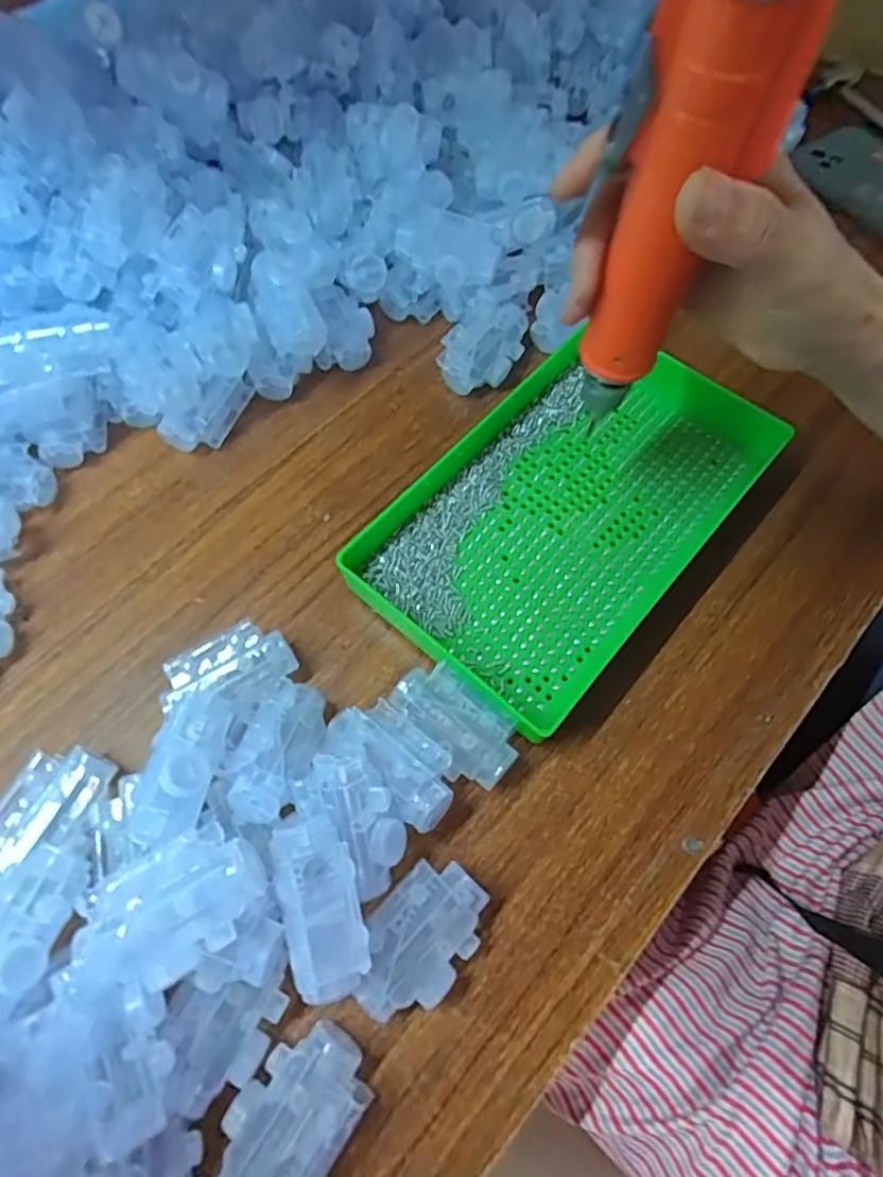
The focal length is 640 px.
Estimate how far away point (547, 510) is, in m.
0.368
